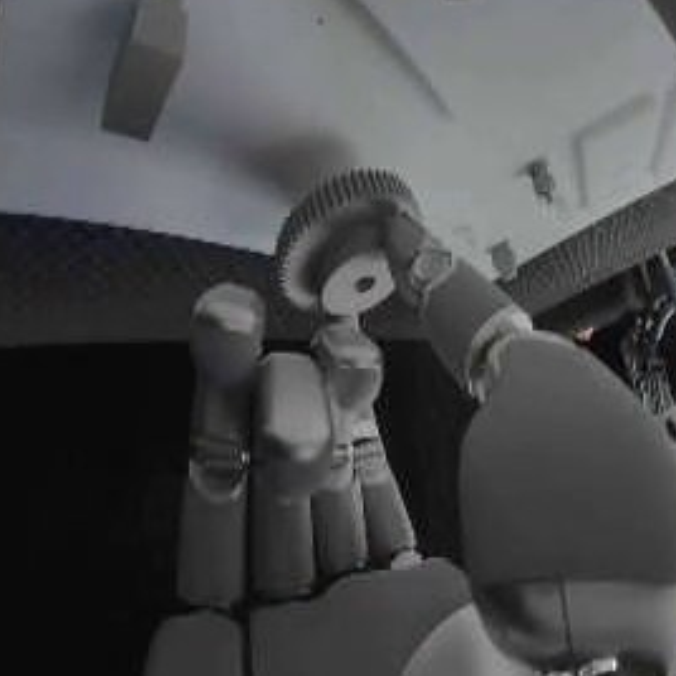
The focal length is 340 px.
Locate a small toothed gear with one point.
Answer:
(349, 250)

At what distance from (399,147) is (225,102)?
2.94 inches

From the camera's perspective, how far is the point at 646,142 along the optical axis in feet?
0.467

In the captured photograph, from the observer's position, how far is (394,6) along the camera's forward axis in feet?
0.233

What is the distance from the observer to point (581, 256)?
14.08 inches

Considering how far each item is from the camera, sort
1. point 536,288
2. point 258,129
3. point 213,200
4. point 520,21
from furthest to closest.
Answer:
point 536,288 > point 213,200 > point 258,129 > point 520,21

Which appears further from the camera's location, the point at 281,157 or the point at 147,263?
the point at 147,263

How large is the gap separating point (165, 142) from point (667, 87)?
0.773 ft

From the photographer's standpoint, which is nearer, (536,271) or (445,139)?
(445,139)

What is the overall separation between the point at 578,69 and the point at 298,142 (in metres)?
0.114

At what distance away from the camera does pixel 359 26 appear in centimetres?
8.7

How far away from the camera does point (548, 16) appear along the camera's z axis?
74 millimetres

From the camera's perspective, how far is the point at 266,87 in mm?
99

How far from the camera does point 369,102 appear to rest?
0.114 metres

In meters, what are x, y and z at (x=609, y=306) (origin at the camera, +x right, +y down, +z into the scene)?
(1.059, -0.121, 1.055)

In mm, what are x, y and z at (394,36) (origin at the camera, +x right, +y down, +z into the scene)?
(12, -66, 79)

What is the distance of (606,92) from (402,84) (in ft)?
0.351

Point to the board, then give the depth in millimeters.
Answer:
(457, 94), 103 millimeters

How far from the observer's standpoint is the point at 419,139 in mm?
138
